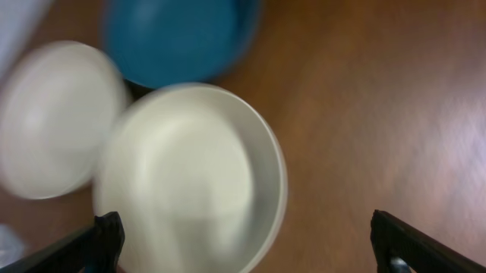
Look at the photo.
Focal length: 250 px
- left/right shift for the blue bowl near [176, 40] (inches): left 3
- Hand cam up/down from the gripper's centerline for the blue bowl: up
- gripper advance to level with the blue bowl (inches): 11
